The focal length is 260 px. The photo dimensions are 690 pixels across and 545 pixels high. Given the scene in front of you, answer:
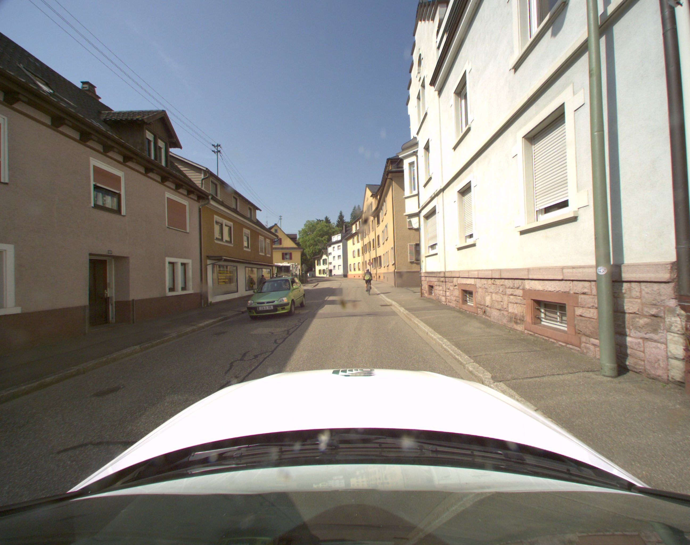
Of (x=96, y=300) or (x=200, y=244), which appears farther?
(x=200, y=244)

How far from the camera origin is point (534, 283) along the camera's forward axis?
4848 millimetres

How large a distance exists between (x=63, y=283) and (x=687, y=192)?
37.1 feet

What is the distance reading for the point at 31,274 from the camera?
5.82 meters

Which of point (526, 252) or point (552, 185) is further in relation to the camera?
point (526, 252)

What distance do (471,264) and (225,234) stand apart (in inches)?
549

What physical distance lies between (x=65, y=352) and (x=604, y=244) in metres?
9.69

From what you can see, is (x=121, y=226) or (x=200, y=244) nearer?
(x=121, y=226)

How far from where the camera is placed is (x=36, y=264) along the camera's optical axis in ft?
19.5

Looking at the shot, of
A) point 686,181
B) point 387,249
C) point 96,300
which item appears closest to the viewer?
point 686,181

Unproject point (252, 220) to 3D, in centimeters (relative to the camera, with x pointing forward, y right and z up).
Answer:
(2218, -836, 427)

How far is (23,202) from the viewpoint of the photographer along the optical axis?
568 centimetres

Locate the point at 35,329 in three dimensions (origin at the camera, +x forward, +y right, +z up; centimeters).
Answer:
(585, -713, -131)

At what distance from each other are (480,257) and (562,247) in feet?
9.38

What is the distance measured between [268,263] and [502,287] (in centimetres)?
2101

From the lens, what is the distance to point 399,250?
22.2 meters

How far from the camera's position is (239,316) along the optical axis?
10811mm

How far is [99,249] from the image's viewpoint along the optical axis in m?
7.43

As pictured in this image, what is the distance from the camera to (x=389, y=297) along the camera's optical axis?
47.7ft

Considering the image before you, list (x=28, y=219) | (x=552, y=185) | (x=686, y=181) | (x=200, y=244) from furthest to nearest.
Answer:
1. (x=200, y=244)
2. (x=28, y=219)
3. (x=552, y=185)
4. (x=686, y=181)

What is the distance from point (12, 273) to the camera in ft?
18.1

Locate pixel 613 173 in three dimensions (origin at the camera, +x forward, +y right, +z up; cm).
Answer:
(334, 342, 124)

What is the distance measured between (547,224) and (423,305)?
5.82m
